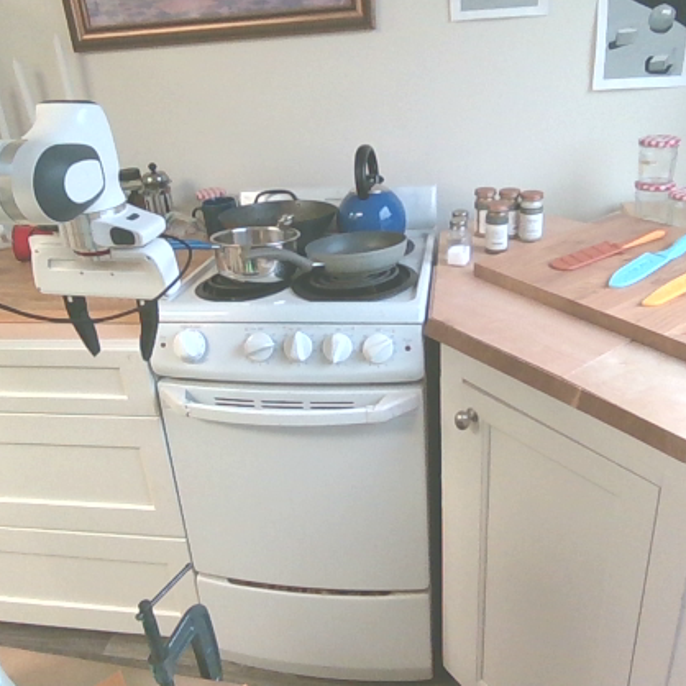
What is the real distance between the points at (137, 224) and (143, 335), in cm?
16.2
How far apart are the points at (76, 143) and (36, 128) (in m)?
0.042
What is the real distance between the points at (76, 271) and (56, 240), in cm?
4.7
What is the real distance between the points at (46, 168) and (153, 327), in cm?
28.0
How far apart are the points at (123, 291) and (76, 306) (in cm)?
9.1
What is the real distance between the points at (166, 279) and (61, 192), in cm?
18.0
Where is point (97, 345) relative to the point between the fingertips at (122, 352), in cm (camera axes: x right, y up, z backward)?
-3.8, 0.9, -0.8
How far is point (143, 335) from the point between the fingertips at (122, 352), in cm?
6.1
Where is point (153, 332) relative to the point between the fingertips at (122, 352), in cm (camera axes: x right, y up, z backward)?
5.1, 2.9, 2.5
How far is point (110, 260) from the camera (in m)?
0.835
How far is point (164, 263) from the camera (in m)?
0.825
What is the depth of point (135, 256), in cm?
81.6
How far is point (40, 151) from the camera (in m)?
0.682
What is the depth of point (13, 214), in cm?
69.9
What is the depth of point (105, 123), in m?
0.782
